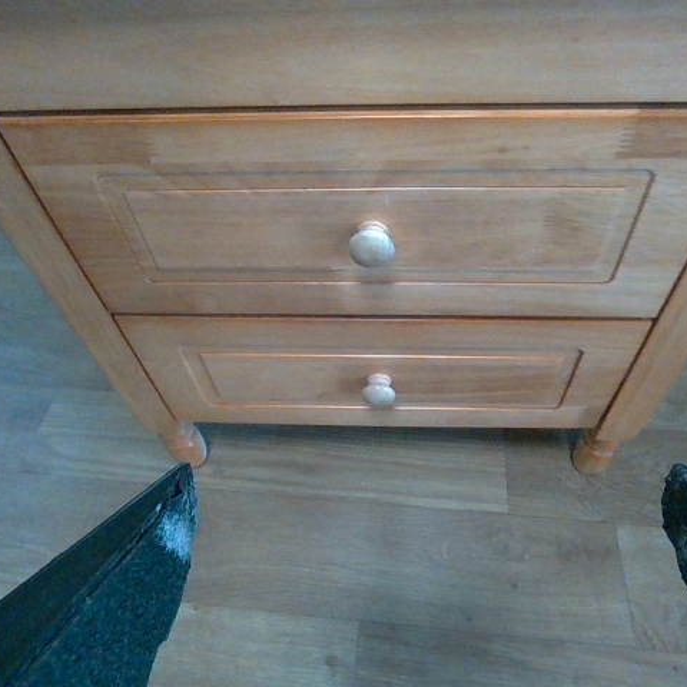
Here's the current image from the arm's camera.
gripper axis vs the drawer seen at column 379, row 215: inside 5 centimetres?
yes
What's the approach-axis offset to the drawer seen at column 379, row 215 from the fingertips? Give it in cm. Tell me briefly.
Something like 23.3 centimetres.
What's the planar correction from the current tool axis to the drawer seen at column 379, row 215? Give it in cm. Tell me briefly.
It's 0.5 centimetres left and 2.3 centimetres down.
